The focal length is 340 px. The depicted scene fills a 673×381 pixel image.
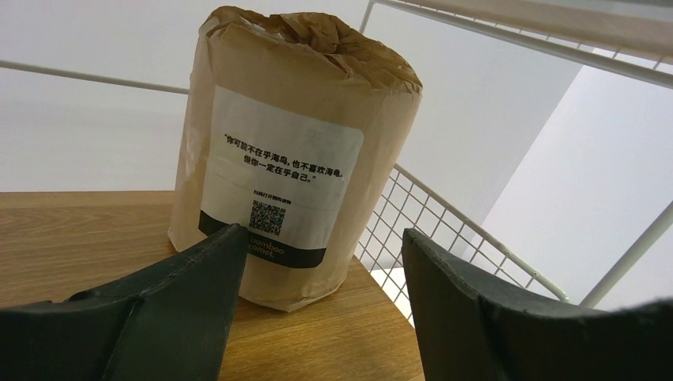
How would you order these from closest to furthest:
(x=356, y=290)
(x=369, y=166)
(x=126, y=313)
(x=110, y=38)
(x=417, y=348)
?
(x=126, y=313), (x=369, y=166), (x=417, y=348), (x=356, y=290), (x=110, y=38)

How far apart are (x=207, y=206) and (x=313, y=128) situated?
0.061 m

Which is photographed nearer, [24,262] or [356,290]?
[24,262]

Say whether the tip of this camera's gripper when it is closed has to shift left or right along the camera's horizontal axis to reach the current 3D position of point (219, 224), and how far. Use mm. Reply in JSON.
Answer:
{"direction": "left", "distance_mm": 46}

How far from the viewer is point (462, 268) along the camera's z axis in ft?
0.316

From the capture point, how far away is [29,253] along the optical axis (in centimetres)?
15.4

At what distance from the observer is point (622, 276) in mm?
524

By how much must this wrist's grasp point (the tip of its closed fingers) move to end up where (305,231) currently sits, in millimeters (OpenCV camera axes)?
(-7, -1, 2)

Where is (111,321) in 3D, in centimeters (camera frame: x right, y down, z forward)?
(-4.0, 2.3, 6.1)

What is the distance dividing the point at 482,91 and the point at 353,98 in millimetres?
463

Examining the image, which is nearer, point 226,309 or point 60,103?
point 226,309

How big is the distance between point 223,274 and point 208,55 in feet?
0.267

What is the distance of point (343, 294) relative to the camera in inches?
7.57

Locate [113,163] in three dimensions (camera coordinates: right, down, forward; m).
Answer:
(-0.231, -0.033, 0.355)

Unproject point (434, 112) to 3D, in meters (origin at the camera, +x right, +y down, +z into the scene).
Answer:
(0.145, -0.120, 0.497)

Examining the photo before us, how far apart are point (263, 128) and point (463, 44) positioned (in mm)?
417

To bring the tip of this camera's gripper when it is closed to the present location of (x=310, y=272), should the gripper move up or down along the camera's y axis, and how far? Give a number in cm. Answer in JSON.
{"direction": "down", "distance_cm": 2.0}

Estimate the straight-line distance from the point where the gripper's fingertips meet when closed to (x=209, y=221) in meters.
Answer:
0.051

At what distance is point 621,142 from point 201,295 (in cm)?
66.9

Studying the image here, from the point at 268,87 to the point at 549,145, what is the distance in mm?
661

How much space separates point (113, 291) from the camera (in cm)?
7.6

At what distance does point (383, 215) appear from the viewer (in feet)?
1.898

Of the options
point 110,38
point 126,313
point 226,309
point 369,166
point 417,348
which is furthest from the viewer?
point 110,38

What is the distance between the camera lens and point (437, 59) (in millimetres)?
448

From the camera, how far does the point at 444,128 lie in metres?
0.526

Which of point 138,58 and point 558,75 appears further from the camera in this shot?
point 558,75

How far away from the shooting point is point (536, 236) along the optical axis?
64.3cm
